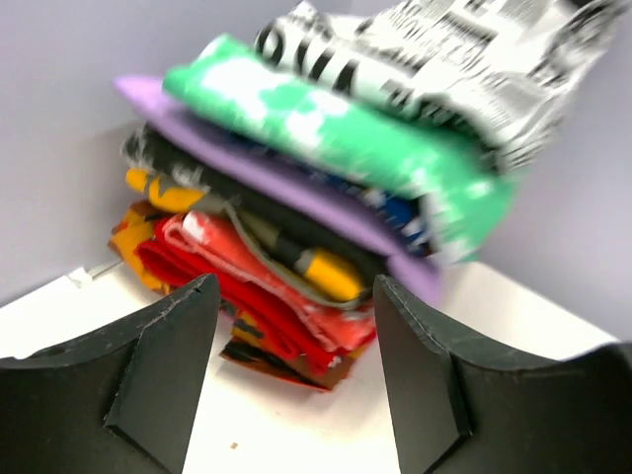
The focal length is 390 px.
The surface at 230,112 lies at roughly 25.0 centimeters from the camera.
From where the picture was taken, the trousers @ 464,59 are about 37.0 centimeters away.
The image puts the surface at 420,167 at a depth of 22.7 centimeters.
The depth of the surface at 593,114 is 43.1 centimeters.
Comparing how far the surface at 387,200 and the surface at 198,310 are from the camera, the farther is the surface at 387,200.
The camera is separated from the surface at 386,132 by 24.4 centimeters.
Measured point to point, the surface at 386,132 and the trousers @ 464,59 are 19.4 centimeters apart.
